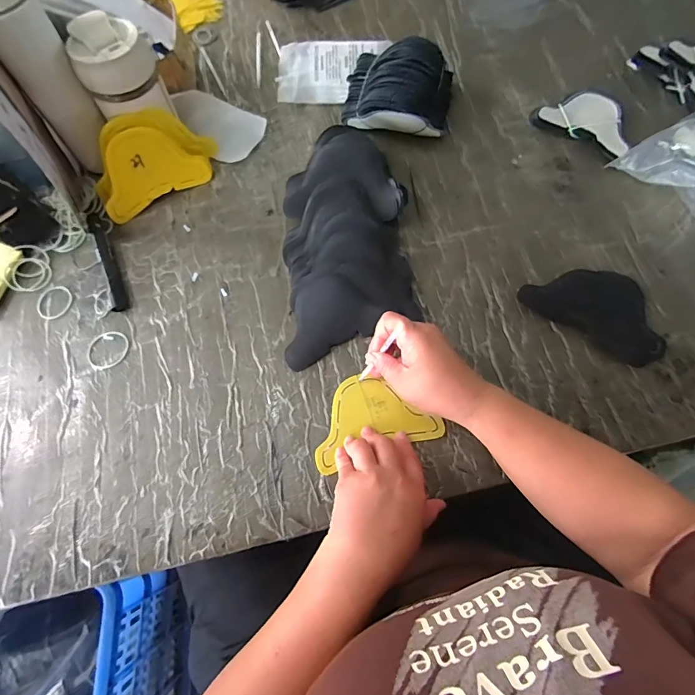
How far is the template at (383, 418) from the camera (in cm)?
44.4
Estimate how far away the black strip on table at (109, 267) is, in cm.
51.0
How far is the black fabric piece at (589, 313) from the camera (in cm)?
48.8
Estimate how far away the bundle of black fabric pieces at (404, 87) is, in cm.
54.7
